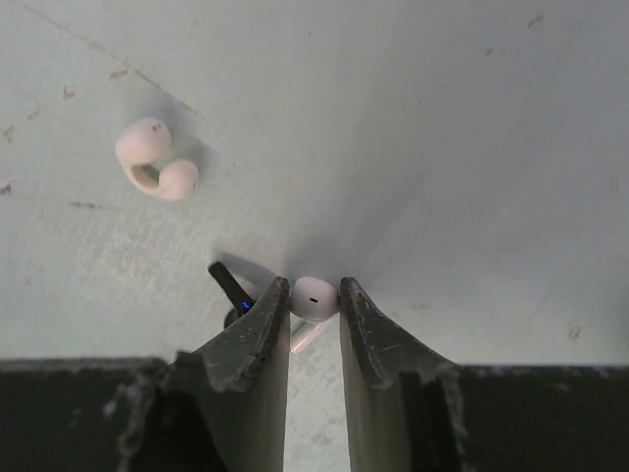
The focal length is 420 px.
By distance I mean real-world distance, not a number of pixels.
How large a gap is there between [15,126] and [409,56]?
13.3 cm

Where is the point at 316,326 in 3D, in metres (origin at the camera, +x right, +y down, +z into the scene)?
(0.001, 0.033, 0.156)

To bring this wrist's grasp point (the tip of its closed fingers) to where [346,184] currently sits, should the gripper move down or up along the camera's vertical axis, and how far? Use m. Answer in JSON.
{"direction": "up", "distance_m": 0.035}

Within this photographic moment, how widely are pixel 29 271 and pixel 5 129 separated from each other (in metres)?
0.053

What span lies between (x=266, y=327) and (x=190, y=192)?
0.203ft

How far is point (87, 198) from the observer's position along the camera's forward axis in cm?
14.9

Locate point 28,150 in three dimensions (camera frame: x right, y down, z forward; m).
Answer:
(-0.099, -0.029, 0.146)

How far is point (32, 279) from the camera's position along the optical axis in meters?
0.161

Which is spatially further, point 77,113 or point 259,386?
point 77,113

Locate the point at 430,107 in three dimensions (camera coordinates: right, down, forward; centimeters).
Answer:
(3.6, -4.0, 13.1)

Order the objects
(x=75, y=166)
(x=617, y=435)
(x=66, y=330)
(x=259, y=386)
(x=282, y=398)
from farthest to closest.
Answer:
(x=66, y=330), (x=75, y=166), (x=282, y=398), (x=259, y=386), (x=617, y=435)

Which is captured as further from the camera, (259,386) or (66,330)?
(66,330)

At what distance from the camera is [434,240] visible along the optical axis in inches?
5.63

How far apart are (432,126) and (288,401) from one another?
11.6 centimetres

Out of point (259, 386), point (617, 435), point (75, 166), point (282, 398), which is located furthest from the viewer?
point (75, 166)

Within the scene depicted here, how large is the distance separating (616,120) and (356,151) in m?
0.080

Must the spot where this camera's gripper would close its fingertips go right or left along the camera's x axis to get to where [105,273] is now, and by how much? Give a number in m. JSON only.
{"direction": "left", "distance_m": 0.078}

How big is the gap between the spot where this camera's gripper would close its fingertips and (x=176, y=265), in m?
0.051

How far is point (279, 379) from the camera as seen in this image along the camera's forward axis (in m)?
0.113

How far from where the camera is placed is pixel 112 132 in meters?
0.142

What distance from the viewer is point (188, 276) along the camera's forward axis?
0.155 metres

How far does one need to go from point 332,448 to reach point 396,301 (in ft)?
0.232

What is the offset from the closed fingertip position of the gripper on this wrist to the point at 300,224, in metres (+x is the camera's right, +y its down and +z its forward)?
(-0.005, -0.022, -0.004)

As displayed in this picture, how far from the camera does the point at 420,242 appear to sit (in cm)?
14.4

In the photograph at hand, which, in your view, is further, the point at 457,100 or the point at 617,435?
the point at 457,100

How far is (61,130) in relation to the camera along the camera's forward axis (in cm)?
14.3

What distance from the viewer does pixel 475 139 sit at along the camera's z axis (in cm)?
13.2
